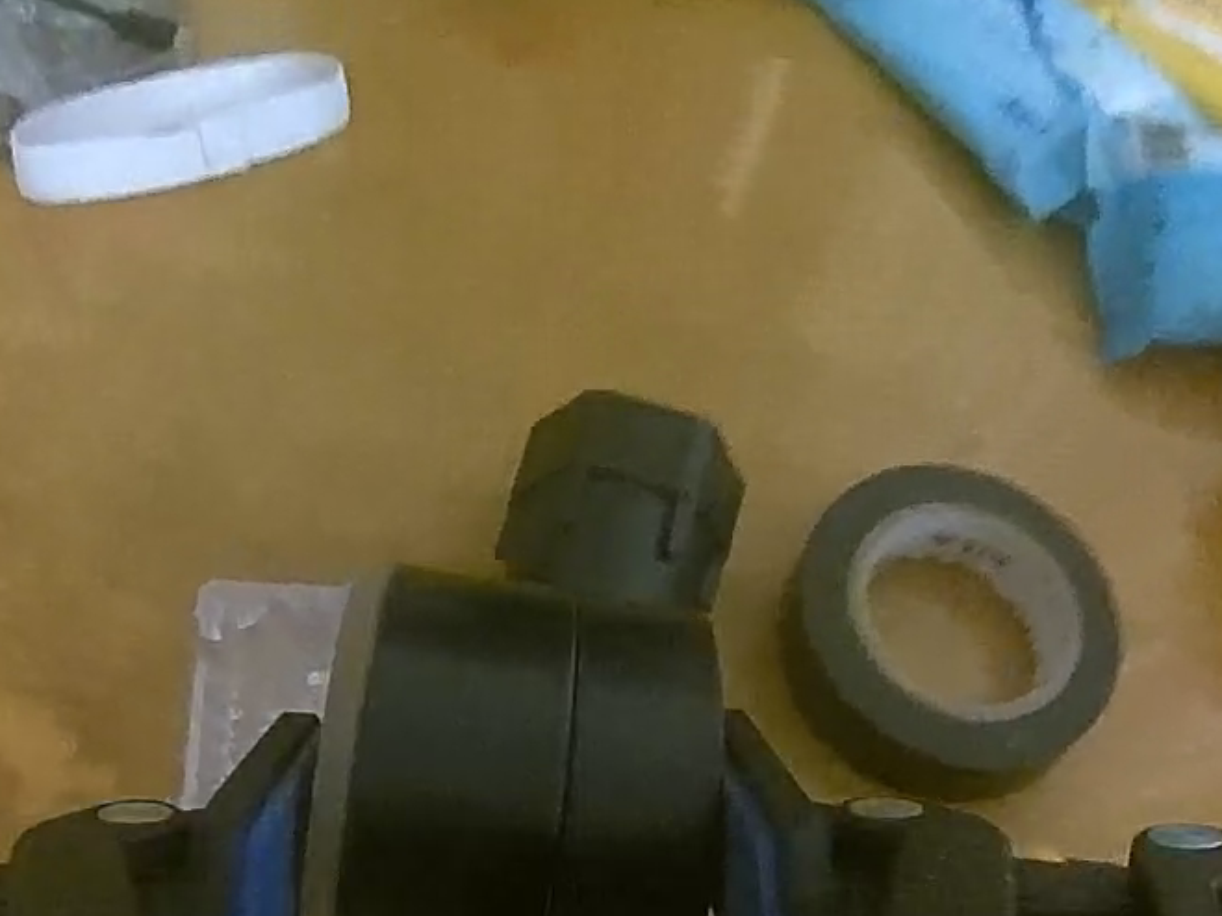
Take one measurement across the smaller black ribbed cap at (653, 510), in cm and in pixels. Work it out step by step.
Physical span ≈ 4.3 cm
Edge pixels: (515, 471), (733, 533)
Apparent span = √((733 − 515)² + (533 − 471)²) = 227 px
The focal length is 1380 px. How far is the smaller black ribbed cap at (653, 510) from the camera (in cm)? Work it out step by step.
Distance from the camera = focal length × physical span ÷ apparent span = 1380 × 4.3 ÷ 227 = 26.1 cm
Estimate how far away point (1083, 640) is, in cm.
27.0
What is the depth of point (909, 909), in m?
0.087
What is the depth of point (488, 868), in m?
0.118
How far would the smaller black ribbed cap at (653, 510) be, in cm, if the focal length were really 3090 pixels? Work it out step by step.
Distance from the camera = focal length × physical span ÷ apparent span = 3090 × 4.3 ÷ 227 = 58.5 cm
